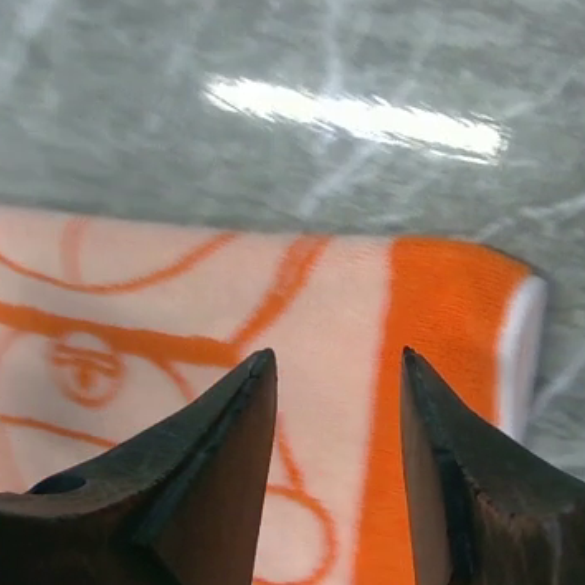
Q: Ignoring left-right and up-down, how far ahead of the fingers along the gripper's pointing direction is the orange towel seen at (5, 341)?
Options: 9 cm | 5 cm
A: 9 cm
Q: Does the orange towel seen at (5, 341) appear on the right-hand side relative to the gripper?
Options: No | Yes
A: No
